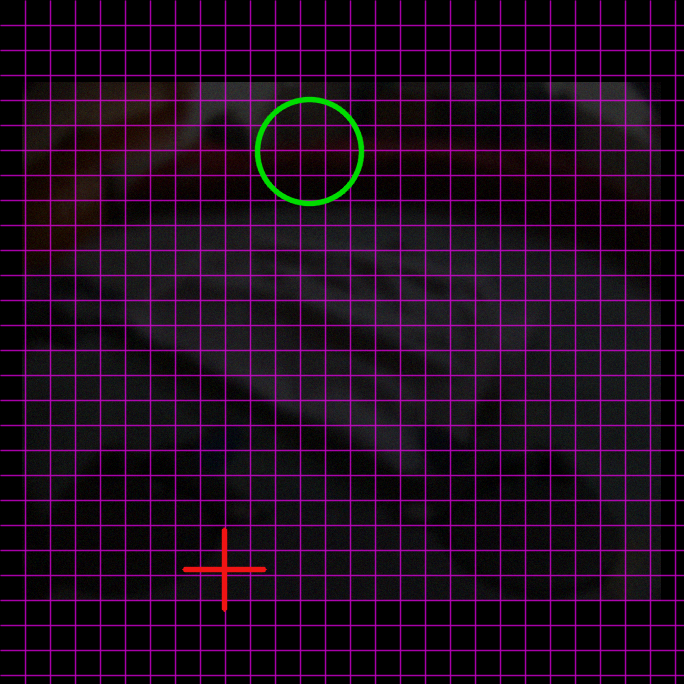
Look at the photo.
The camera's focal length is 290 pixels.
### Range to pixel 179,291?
approx. 33.2 cm

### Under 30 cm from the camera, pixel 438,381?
yes

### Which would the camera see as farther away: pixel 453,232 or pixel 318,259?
pixel 453,232

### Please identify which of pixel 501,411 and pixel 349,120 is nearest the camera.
pixel 501,411

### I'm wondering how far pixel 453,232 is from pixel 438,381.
approx. 31.0 cm

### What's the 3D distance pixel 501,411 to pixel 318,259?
approx. 23.9 cm

